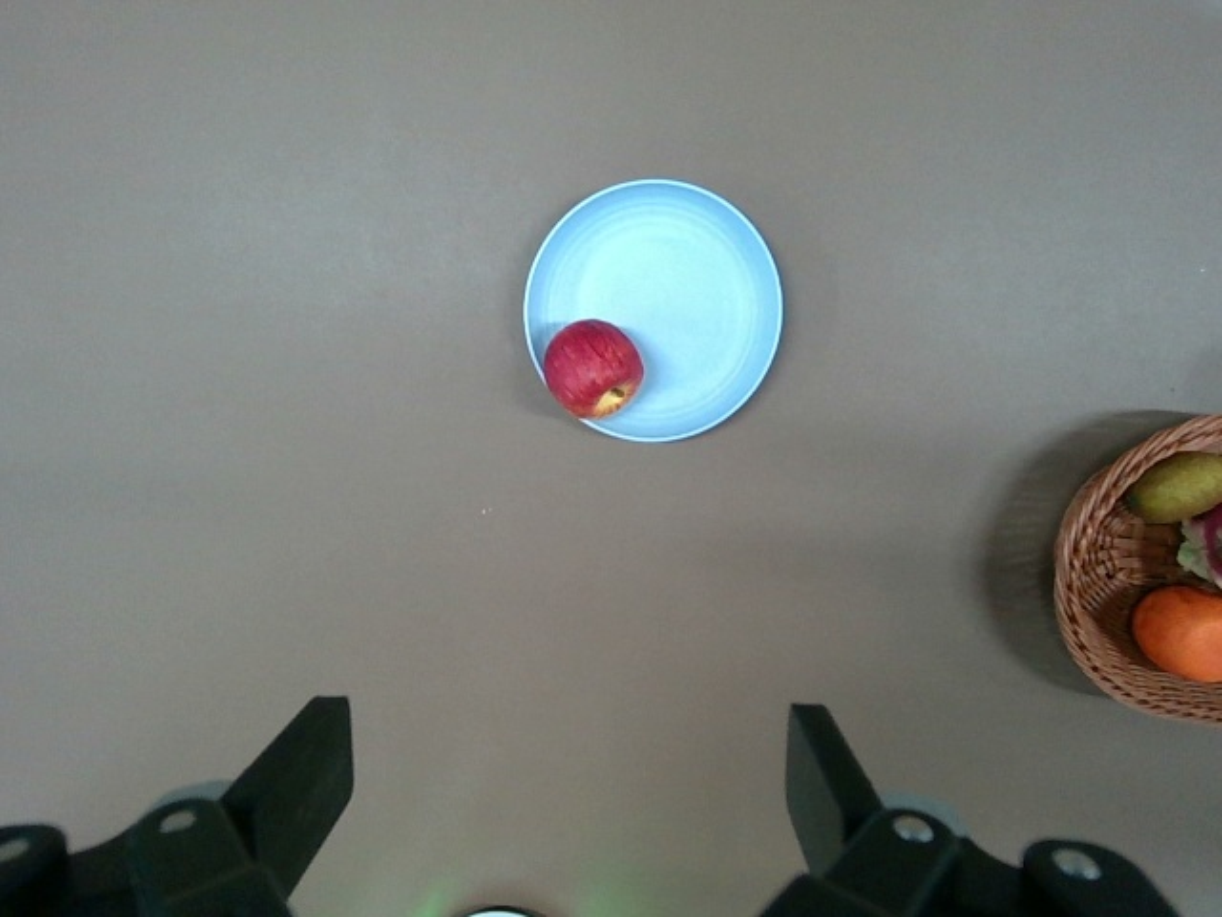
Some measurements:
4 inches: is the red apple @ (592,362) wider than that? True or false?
false
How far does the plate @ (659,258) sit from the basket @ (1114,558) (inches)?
Around 17.5 inches, point to point.
